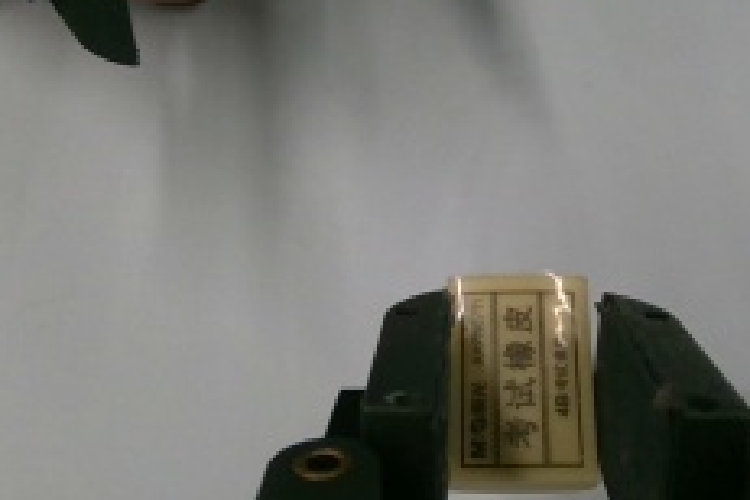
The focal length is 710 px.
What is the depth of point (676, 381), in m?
0.071
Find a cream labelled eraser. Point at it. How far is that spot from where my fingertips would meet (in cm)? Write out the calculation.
Where the fingertips would meet: pixel (509, 339), depth ≈ 11.2 cm
Cream labelled eraser: pixel (524, 426), depth ≈ 8.6 cm
Ahead = object depth − fingertip depth = 8.6 − 11.2 = -2.6 cm
Right of the fingertips ≈ 0.0 cm
Down from the fingertips ≈ 0.9 cm
Straight-line distance = √(ahead² + right² + down²) = √((-2.6)² + 0.0² + 0.9²) = 2.8 cm
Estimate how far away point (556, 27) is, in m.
0.254
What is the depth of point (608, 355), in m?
0.086
